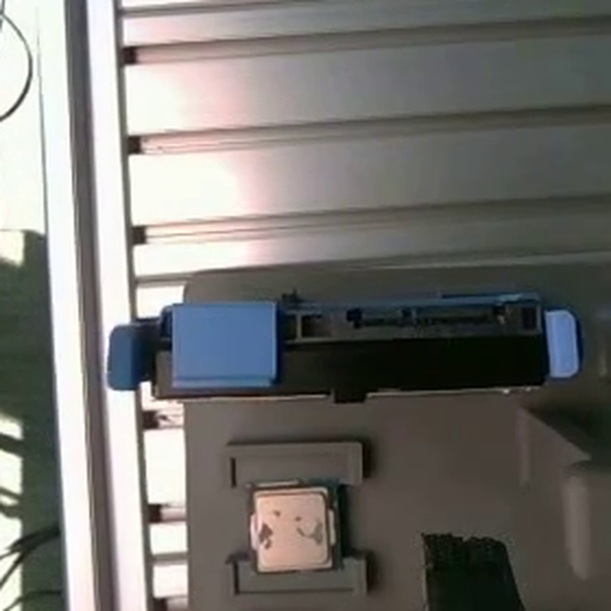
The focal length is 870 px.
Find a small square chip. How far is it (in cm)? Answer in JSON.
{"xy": [291, 518], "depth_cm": 34.9}
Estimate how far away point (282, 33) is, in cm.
38.1
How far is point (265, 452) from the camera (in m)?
0.35
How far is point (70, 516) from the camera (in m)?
0.37
